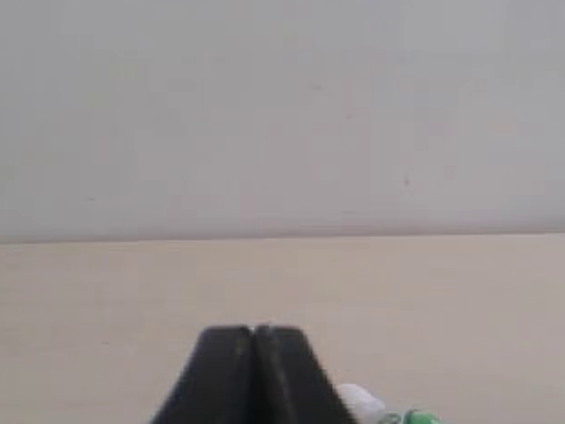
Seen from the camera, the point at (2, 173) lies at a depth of 0.684m.
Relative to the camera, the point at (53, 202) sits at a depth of 0.700m.
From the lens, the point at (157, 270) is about 0.662m away.
